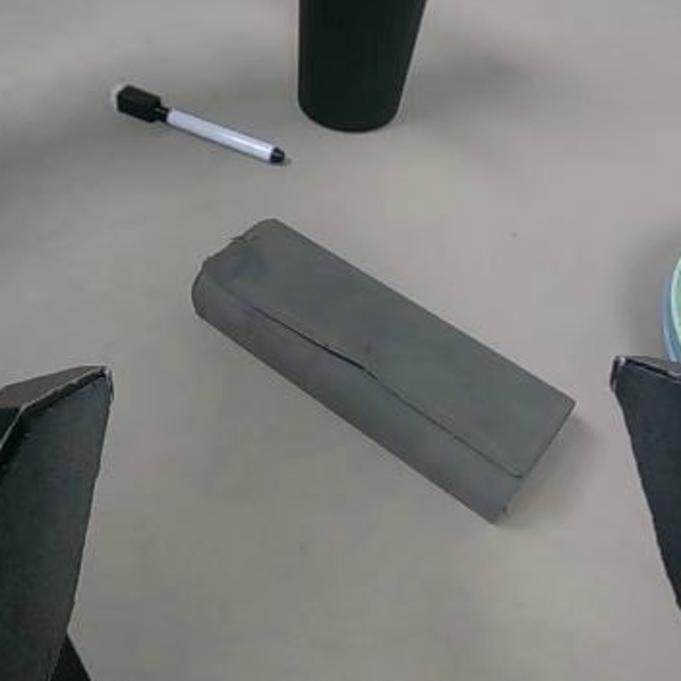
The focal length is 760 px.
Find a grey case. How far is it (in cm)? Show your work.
Position in the image: (414, 384)
Endpoints: (222, 254), (534, 462)
Size in the image = sqrt((534 - 222)^2 + (462 - 254)^2) = 375 px
Physical size ≈ 14.3 cm
Distance from the camera = focal length * physical size / size in the image = 760 * 14.3 / 375 = 29.0 cm
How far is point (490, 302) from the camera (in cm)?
31.9
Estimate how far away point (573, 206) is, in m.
0.360
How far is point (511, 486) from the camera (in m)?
0.246
